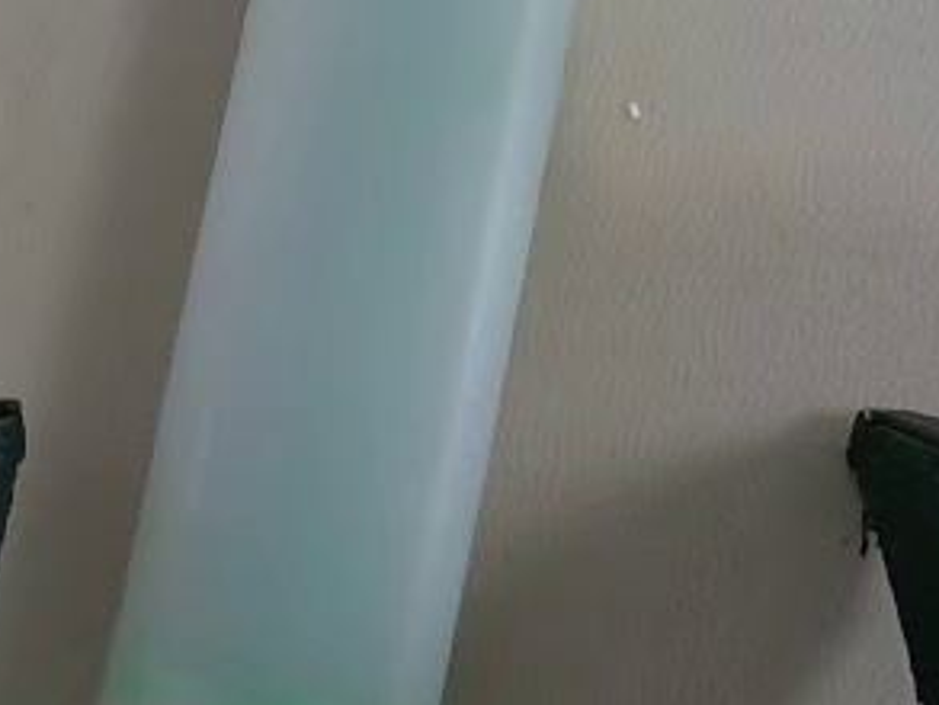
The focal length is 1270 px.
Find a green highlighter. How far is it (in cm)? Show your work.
Location: (341, 456)
Opposite edges: (159, 433), (480, 495)
Size in the image = sqrt((480 - 159)^2 + (495 - 433)^2) = 327 px
Real size ≈ 2.4 cm
Distance from the camera = focal length * real size / size in the image = 1270 * 2.4 / 327 = 9.3 cm
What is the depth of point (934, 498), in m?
0.086
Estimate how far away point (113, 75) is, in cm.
10.7
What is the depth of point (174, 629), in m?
0.090
